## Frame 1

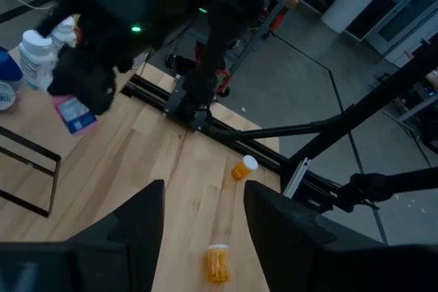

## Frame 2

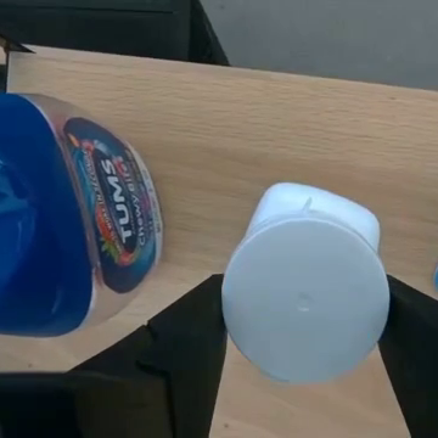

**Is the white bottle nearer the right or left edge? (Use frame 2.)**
Right.

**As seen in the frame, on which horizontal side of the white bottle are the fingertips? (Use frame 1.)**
Right.

